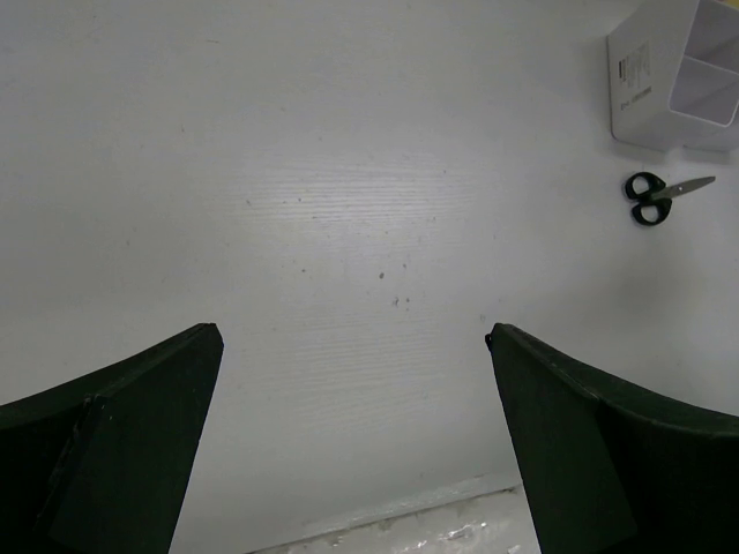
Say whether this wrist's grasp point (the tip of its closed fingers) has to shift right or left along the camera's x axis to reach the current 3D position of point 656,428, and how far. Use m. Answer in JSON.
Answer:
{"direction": "right", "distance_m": 0.047}

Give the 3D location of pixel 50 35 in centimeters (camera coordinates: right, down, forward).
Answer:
(-25.3, -19.5, 35.1)

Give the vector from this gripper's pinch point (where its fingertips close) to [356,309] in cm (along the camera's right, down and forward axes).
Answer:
(-0.9, 0.7, 24.7)

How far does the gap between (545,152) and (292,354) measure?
1.130 ft

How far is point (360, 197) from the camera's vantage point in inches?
16.29

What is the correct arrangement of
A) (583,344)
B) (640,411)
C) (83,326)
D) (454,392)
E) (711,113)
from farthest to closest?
(711,113), (583,344), (454,392), (83,326), (640,411)

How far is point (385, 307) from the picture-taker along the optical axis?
1.330 feet

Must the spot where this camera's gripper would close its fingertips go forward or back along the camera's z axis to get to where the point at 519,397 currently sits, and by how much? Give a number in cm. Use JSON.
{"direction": "back", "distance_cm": 2.5}

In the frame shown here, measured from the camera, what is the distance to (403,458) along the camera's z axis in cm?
39.0

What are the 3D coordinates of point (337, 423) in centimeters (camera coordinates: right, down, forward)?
(-2.9, 11.7, 37.7)

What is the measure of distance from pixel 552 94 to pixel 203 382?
0.51 m

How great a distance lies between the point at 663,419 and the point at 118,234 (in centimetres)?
37.1

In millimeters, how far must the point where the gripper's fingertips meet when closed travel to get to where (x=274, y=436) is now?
247

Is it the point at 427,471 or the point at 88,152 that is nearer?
the point at 88,152

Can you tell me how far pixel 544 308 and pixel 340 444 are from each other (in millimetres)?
244

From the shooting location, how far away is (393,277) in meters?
0.41

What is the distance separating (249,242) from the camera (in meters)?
0.38

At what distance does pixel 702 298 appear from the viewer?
53.3 centimetres

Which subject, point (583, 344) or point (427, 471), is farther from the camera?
point (583, 344)

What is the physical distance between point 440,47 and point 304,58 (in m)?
0.15

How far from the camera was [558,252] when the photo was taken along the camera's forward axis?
47.5 cm

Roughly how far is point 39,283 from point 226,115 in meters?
0.20

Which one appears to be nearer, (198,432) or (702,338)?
(198,432)

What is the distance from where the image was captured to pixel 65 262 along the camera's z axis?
13.05 inches

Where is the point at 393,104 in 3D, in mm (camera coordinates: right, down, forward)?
(20, -174, 439)

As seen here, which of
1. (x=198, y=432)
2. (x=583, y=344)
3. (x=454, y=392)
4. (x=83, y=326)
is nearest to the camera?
(x=198, y=432)

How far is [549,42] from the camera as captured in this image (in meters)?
0.52
